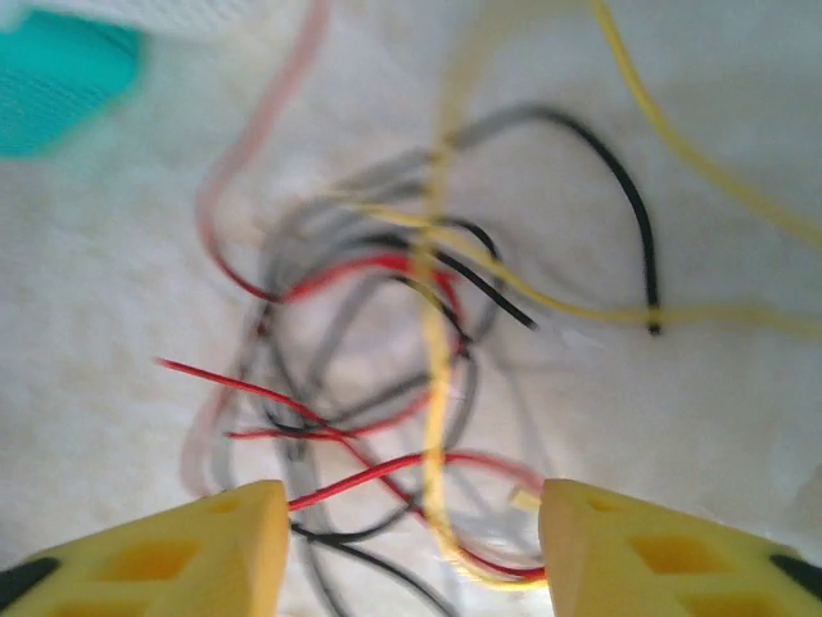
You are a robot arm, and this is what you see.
how far up or down should you move the gripper, in its own frame, to line up on the teal basket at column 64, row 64?
A) up: 7.6 cm
B) down: 7.6 cm
Answer: A) up: 7.6 cm
Give me the side offset to the teal basket, measured from the fingertips.
A) left: 20.8 cm
B) right: 20.8 cm
Answer: A) left: 20.8 cm
Estimate how much forward motion is left before the fingertips draw even with the teal basket.
A) 40.4 cm
B) 26.8 cm
C) 17.7 cm
D) 61.0 cm
Answer: B) 26.8 cm
